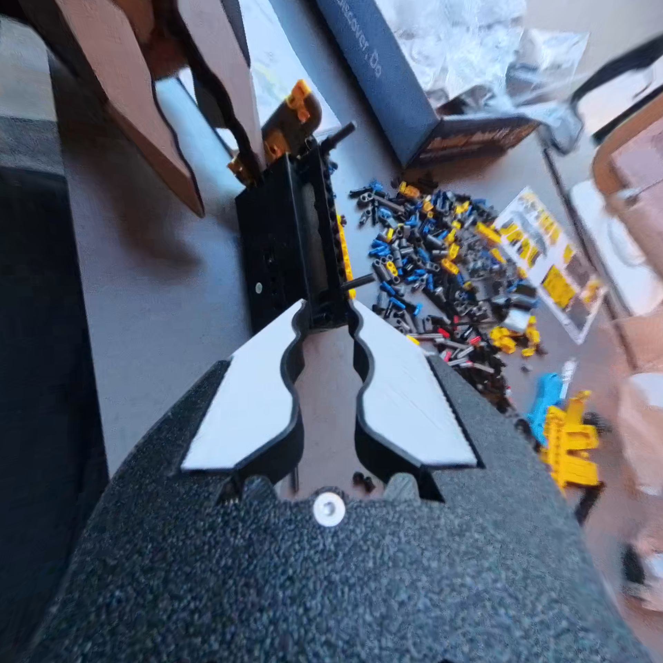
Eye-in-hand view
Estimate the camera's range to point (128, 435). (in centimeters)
16.5 centimeters
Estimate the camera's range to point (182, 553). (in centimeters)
4.6 centimeters
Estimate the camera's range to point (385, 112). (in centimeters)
28.6 centimeters
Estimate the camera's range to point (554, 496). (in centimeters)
5.8 centimeters
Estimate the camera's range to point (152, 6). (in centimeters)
15.4 centimeters
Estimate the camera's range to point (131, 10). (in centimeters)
14.9 centimeters
